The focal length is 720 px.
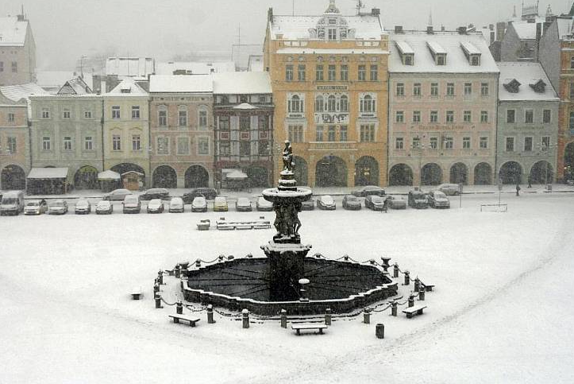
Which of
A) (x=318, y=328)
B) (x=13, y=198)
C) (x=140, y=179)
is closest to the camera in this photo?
(x=318, y=328)

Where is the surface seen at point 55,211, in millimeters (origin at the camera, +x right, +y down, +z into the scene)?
(-15849, 1357, 49387)

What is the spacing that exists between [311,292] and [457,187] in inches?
1382

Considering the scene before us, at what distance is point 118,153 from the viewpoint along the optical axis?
64.4 meters

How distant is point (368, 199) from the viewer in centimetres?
5185

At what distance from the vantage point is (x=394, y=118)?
216ft

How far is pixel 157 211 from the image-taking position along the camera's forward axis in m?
50.1

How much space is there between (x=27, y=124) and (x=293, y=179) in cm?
4260

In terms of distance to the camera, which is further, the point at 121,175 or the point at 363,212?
the point at 121,175

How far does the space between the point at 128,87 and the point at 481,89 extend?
32.1 metres

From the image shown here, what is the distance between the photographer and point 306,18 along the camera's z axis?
2578 inches

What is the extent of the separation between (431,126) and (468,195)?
29.8 feet

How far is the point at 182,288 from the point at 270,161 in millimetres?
38483

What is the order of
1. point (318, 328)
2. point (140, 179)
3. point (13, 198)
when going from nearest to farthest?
point (318, 328)
point (13, 198)
point (140, 179)

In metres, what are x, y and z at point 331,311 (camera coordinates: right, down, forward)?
(1.52, 4.08, 24.87)

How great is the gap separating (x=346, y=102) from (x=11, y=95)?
29927mm

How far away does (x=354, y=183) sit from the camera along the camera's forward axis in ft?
215

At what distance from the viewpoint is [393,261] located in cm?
3351

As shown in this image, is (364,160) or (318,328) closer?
(318,328)

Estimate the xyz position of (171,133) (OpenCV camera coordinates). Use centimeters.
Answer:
(-1028, -525, 6462)

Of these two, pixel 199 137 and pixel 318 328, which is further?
pixel 199 137

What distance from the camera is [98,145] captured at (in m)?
64.1

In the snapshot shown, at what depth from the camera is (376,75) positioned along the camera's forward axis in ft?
213
